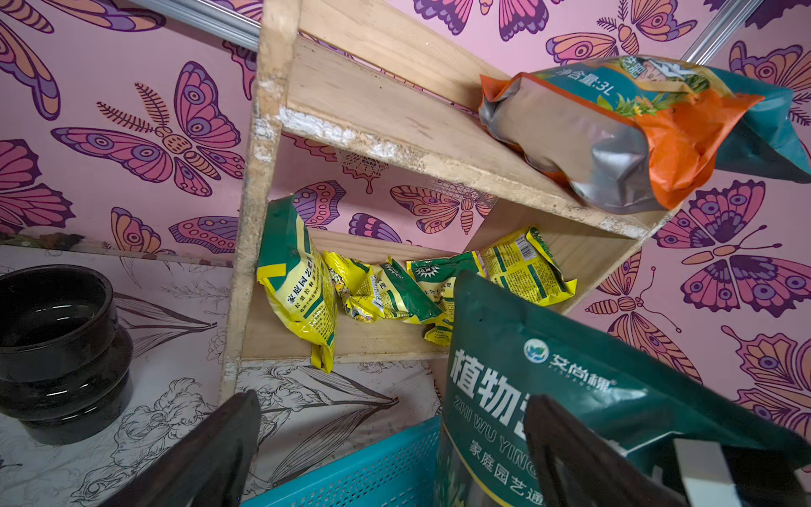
How far away from the fingertips is the barcode near 378,300? Spell it out.
Nineteen centimetres
Is the gripper going to be short of the yellow fertilizer bag near 291,271 even after moving 20 centimetres in the direction it points? Reply YES or NO.
NO
Which direction, left or right, aligns the end effector with the yellow fertilizer bag near 291,271?
Left
